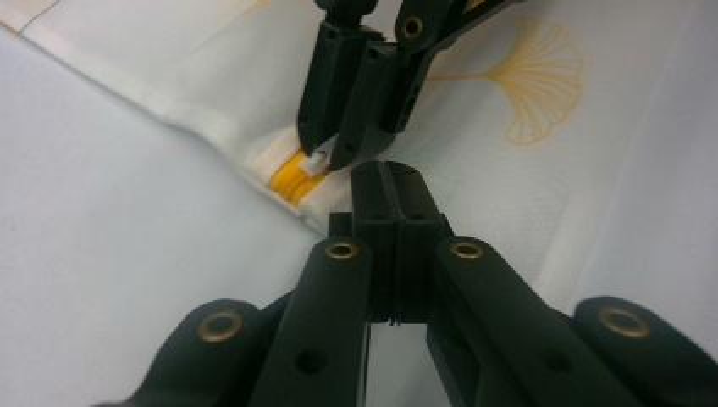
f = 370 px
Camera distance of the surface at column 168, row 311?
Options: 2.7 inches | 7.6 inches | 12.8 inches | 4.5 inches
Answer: 4.5 inches
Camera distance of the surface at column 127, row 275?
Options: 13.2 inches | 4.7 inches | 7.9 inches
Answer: 4.7 inches
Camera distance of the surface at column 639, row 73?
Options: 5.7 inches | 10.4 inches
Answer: 5.7 inches
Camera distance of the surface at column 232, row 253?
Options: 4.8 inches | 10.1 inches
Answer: 4.8 inches
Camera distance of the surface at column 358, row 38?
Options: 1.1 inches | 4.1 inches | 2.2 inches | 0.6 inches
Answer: 4.1 inches
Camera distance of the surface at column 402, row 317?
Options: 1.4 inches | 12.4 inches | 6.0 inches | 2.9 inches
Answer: 2.9 inches
